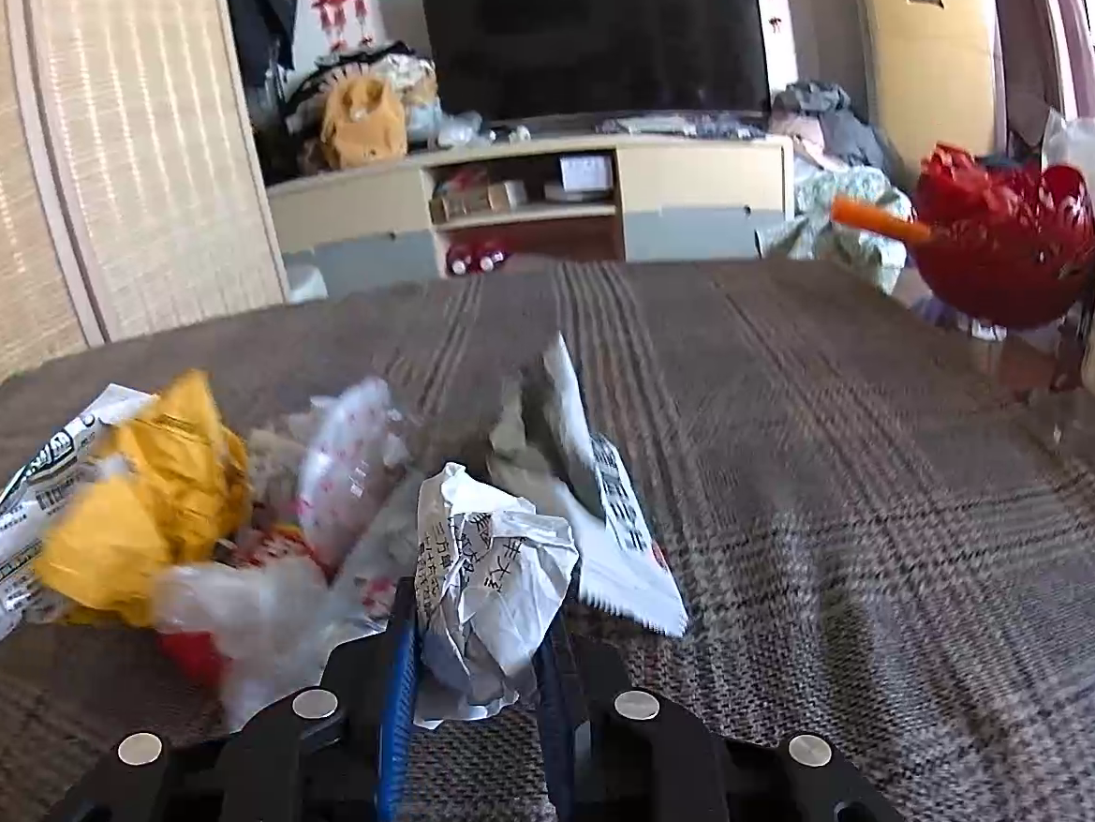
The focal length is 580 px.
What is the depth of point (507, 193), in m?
1.476
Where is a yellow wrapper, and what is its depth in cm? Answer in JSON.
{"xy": [180, 497], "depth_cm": 19.2}
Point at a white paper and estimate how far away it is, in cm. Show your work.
Pixel: (493, 565)
Edge pixels: (416, 593), (562, 601)
Apparent size = √((562 − 416)² + (601 − 593)²) = 146 px
Real size ≈ 2.7 cm
Depth = focal length × real size / apparent size = 580 × 2.7 / 146 = 10.7 cm
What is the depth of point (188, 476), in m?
0.196
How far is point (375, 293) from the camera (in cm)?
53.1
